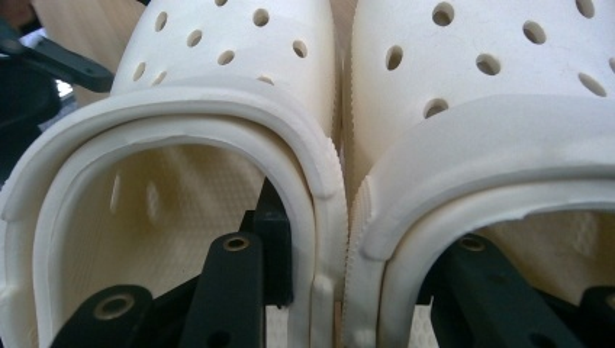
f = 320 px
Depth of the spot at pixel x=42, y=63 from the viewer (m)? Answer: Around 0.186 metres
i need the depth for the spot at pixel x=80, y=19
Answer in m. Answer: Around 0.334 metres
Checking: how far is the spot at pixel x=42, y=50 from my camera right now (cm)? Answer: Around 18.4 centimetres
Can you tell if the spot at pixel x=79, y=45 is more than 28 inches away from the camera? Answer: No
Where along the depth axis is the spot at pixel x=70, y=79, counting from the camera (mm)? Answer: Around 189 millimetres
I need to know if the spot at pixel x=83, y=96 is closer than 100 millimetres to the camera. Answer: No
